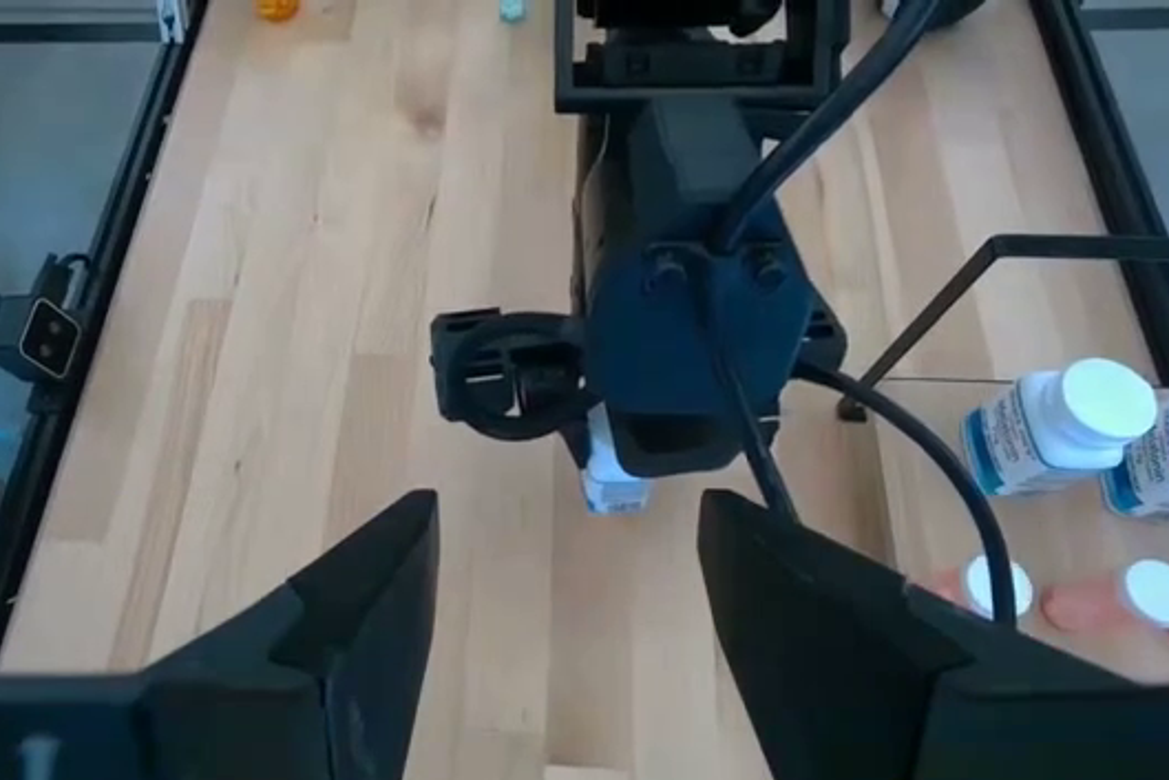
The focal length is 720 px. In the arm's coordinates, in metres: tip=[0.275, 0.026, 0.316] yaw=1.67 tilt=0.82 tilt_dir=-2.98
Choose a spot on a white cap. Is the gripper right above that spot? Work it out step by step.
White cap: at (1159, 595)
Spot straight below the gripper: (554, 680)
Error right in the image ≈ 0.258 m
Error up in the image ≈ 0.025 m
Image right, in the arm's axes = (cos(yaw), sin(yaw)) = (cos(1.67), sin(1.67)) = (-0.099, 0.995)
Image up, in the arm's axes = (-sin(yaw), cos(yaw)) = (-0.995, -0.099)
Move = error right × image right + error up × image up = 0.258 × (-0.099, 0.995) + 0.025 × (-0.995, -0.099) = (-0.050, 0.254) m
Target = tip + move = (0.275, 0.026) + (-0.050, 0.254) = (0.225, 0.280) m
Distance to move = √((-0.050)² + 0.254²) = 0.259 m
Lined up (within 0.02 m)? 0.259 ≥ 0.02, so no
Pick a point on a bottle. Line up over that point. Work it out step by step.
Bottle: at (1046, 434)
Spot straight below the gripper: (554, 680)
Error right in the image ≈ 0.236 m
Error up in the image ≈ 0.099 m
Image right, in the arm's axes = (cos(yaw), sin(yaw)) = (cos(1.67), sin(1.67)) = (-0.099, 0.995)
Image up, in the arm's axes = (-sin(yaw), cos(yaw)) = (-0.995, -0.099)
Move = error right × image right + error up × image up = 0.236 × (-0.099, 0.995) + 0.099 × (-0.995, -0.099) = (-0.122, 0.225) m
Target = tip + move = (0.275, 0.026) + (-0.122, 0.225) = (0.153, 0.251) m
Distance to move = √((-0.122)² + 0.225²) = 0.256 m
Lined up already (within 0.02 m)? 0.256 ≥ 0.02, so no
